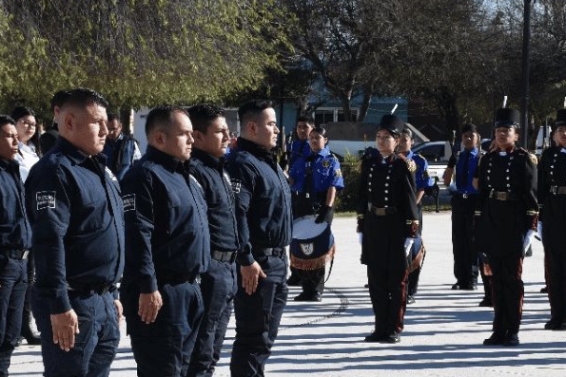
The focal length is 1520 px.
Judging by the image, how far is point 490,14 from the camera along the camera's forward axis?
2123 inches

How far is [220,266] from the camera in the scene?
8531 millimetres

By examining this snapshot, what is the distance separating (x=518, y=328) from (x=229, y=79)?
1960cm

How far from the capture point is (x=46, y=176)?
7163 mm

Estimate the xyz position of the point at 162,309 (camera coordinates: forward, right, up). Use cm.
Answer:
(782, -62, -62)

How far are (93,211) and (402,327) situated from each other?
751 cm

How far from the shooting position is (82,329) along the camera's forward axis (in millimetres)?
7202

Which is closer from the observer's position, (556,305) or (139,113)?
(556,305)

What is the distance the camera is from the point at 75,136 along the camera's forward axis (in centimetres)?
730

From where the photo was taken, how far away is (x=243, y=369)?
928cm

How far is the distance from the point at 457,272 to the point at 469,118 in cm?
3853

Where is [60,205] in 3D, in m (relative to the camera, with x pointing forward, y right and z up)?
(7.13, -1.03, -0.08)

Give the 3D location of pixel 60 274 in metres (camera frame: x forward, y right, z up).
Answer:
(7.06, -1.02, -0.40)

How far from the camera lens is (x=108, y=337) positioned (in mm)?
7398

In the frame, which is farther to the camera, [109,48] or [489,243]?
[109,48]

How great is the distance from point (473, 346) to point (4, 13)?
49.9ft

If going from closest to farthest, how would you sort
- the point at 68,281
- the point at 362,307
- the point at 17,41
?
the point at 68,281
the point at 362,307
the point at 17,41

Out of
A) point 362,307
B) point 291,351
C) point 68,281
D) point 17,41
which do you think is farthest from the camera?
point 17,41

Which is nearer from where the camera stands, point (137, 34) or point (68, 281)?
point (68, 281)

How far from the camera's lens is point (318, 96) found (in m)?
57.6

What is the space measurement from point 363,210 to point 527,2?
17.6 metres

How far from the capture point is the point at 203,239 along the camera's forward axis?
26.0 feet

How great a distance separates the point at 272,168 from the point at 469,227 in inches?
381
